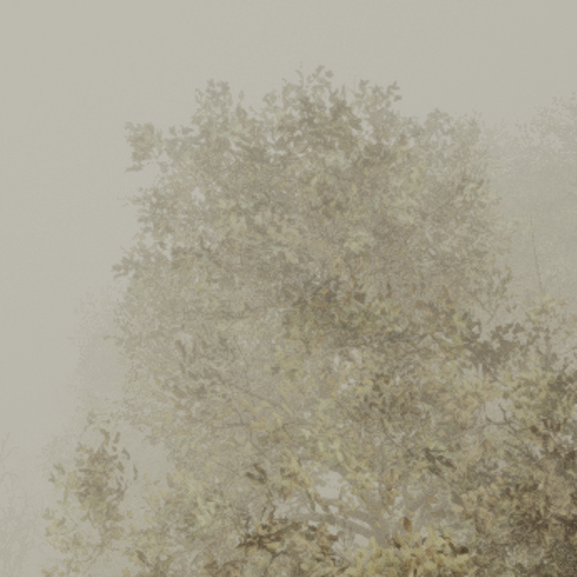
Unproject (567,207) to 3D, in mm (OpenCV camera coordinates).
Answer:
(9114, -2706, 17994)

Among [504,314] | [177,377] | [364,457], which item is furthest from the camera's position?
[504,314]

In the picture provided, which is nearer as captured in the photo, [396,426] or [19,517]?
[396,426]

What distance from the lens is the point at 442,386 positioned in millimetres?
7768

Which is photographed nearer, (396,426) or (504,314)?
(396,426)

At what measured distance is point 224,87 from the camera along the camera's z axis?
27.8 feet

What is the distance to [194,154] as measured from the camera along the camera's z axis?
8.50m

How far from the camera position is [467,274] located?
8700mm

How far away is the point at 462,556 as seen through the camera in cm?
501

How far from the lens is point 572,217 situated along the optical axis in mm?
18174

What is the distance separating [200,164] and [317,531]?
560cm

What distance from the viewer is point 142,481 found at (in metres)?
21.5

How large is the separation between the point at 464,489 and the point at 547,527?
3.13 ft

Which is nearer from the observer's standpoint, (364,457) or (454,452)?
(364,457)

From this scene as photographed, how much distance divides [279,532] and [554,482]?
4.26 meters

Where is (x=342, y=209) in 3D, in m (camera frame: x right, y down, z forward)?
(0.68, -1.04, 6.92)

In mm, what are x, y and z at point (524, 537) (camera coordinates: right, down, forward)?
(2549, 2700, 6053)

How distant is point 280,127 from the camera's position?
642 centimetres

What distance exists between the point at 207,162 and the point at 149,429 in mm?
20516

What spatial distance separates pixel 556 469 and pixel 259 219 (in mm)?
5259

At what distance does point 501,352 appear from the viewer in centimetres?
761

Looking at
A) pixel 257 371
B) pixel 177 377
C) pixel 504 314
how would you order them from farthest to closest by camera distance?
1. pixel 504 314
2. pixel 257 371
3. pixel 177 377

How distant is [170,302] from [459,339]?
5500mm
